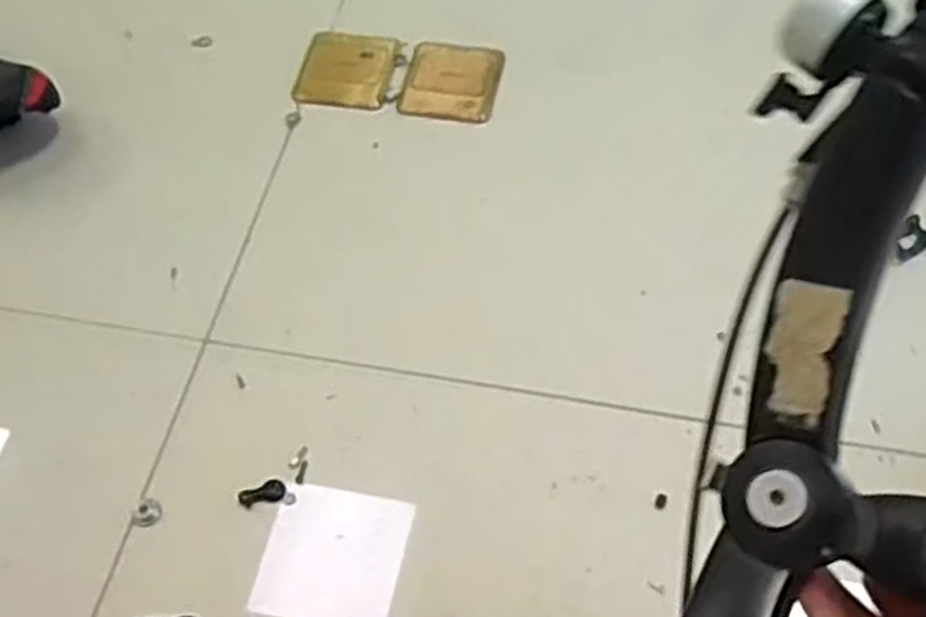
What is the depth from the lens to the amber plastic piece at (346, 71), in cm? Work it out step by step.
Edges: (299, 71), (395, 71)
Real size across the line of sight ≈ 12.3 cm
Size in the image = 395 − 299 = 96 px
Focal length ≈ 950 px
Distance from the camera = focal length × real size ÷ size in the image = 950 × 12.3 ÷ 96 = 121.7 cm
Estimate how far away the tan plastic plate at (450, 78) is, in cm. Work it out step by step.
Edges: (404, 78), (497, 90)
Real size across the line of sight ≈ 11.8 cm
Size in the image = √((497 − 404)² + (90 − 78)²) = 94 px
Distance from the camera = focal length × real size ÷ size in the image = 950 × 11.8 ÷ 94 = 119.3 cm
